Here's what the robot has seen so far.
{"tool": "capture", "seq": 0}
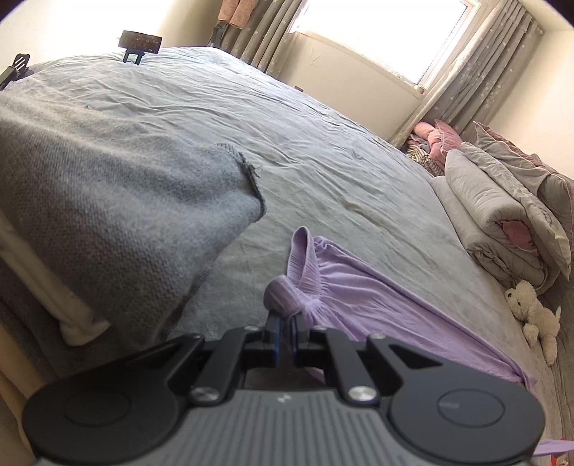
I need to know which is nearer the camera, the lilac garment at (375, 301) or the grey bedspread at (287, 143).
the lilac garment

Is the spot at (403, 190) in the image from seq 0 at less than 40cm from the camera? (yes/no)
no

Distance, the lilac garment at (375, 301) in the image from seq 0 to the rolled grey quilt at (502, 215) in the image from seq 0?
~66.6cm

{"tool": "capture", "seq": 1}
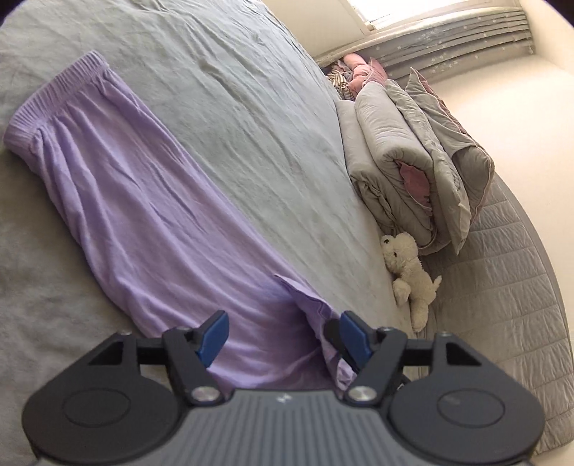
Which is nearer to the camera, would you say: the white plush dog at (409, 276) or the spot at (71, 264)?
the spot at (71, 264)

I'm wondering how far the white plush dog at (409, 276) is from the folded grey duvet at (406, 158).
~33.9cm

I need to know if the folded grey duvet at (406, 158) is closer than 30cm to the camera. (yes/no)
no

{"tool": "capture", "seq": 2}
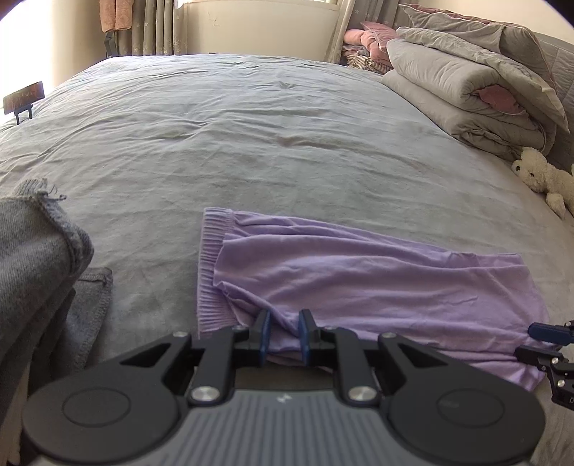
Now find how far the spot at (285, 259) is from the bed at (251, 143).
~22.6cm

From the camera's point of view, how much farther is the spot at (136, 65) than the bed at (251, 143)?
~50.7cm

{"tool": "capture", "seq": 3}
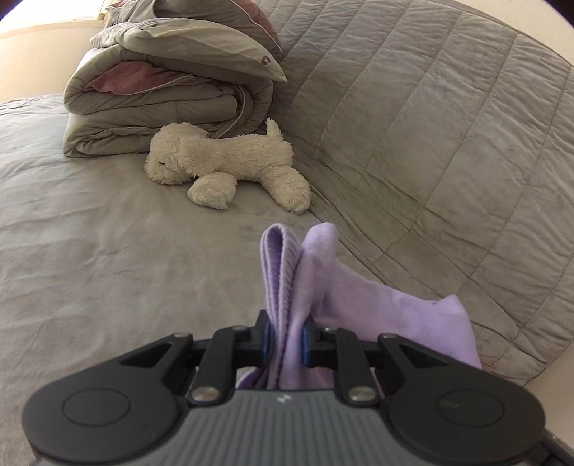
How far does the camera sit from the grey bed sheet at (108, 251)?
~29.0cm

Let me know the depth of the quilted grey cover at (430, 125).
~41.0cm

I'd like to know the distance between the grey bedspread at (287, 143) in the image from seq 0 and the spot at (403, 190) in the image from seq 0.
~43.3cm

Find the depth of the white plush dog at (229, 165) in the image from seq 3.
~46.9cm

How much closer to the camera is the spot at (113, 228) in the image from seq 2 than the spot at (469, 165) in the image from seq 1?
47.1cm

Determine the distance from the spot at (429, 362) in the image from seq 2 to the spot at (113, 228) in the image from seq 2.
~25.9cm

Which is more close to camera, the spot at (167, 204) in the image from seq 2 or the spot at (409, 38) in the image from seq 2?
the spot at (167, 204) in the image from seq 2

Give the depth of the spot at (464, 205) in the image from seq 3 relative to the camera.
~37.6cm

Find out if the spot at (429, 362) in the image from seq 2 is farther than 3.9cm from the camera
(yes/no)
yes

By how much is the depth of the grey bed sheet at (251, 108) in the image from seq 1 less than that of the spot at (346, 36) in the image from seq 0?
142.7cm

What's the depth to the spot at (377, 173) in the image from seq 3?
~49.2cm

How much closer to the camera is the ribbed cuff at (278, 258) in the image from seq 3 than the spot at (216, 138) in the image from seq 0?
30.0cm

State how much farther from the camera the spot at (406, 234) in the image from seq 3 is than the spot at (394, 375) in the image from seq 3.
~37.9cm

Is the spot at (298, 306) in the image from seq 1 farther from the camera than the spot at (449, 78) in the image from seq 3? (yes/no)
no

